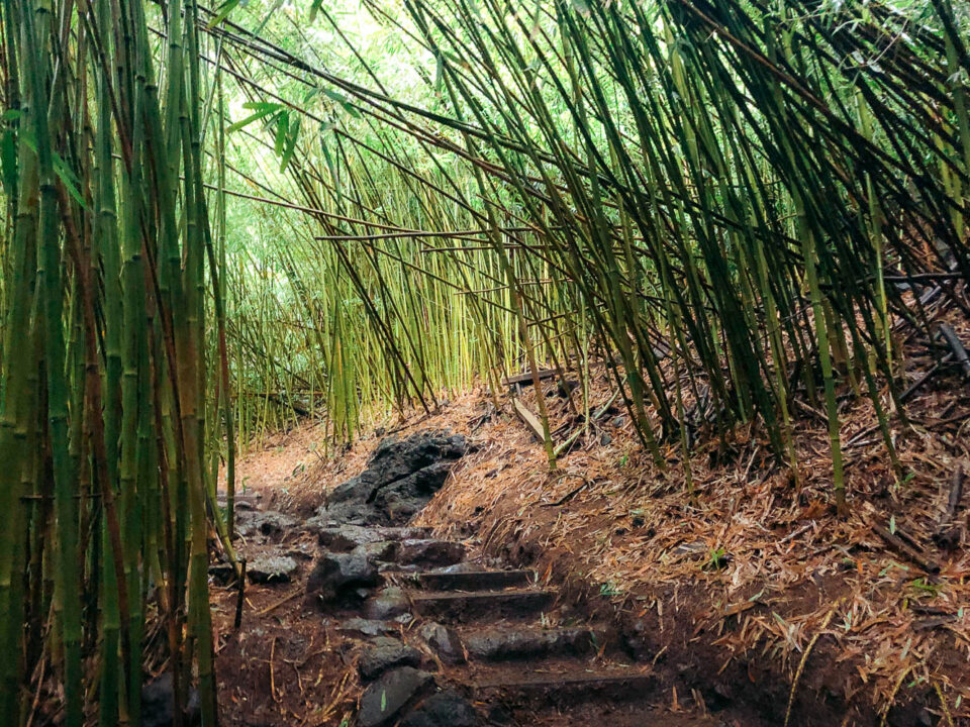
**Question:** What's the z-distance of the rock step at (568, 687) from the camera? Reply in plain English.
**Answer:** 4.15 m.

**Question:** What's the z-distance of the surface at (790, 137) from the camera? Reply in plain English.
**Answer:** 4.22 m.

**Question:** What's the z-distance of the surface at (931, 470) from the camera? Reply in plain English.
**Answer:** 4.29 m.

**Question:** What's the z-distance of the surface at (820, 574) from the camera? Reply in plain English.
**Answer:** 4.13 m.

